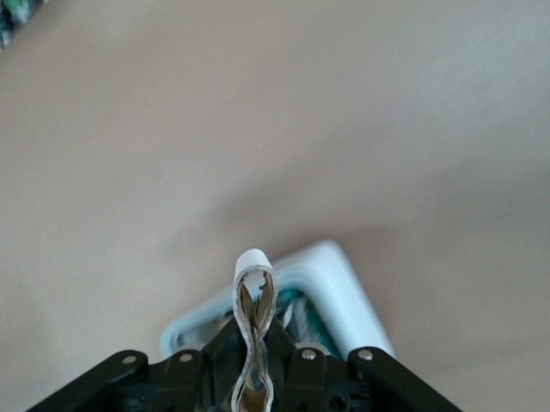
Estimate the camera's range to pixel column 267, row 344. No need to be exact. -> It's roughly 13 cm from the lens.
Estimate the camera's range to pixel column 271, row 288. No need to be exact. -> It's roughly 14 cm from the lens.
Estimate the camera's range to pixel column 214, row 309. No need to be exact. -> It's roughly 25 cm from the lens.
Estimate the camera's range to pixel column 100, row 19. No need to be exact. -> It's roughly 38 cm from the lens.
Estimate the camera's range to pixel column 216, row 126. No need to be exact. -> It's roughly 35 cm from the lens.
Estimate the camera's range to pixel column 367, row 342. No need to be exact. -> It's roughly 27 cm from the lens.
